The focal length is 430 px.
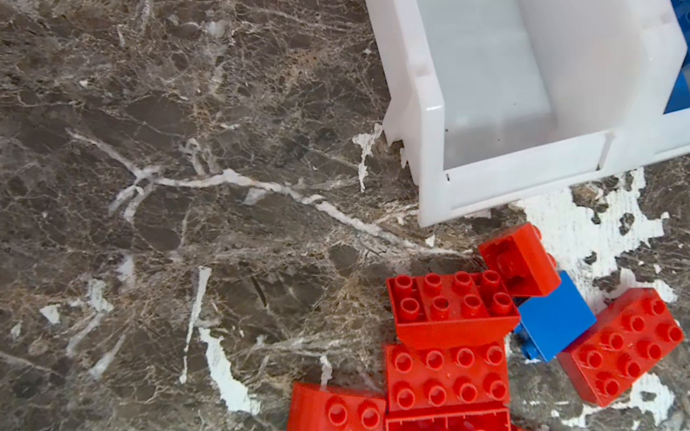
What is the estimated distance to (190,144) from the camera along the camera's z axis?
0.812 ft

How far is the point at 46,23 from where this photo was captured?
0.835 ft

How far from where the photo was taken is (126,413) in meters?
0.224

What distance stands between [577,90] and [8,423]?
33.5 cm

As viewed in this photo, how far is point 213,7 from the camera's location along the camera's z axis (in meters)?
0.261

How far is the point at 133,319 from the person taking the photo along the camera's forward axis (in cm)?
23.1

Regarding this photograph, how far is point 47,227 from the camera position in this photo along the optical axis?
0.236 metres

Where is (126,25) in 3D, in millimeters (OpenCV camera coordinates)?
(-124, -102, 257)

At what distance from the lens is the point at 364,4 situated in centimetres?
26.8

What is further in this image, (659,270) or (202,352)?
(659,270)

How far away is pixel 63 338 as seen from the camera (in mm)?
228

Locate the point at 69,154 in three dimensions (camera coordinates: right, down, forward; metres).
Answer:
(-0.146, -0.031, 0.243)

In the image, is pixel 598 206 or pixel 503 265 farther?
pixel 598 206

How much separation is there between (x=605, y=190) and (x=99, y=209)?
29.4cm

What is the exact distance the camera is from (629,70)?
19.5 cm

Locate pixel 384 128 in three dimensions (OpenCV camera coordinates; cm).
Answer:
(2.4, -4.8, 25.4)

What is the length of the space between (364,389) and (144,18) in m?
0.233

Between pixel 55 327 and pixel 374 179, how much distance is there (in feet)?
0.584

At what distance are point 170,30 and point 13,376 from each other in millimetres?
187

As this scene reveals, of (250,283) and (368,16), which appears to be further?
(368,16)

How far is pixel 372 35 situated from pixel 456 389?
0.197 metres
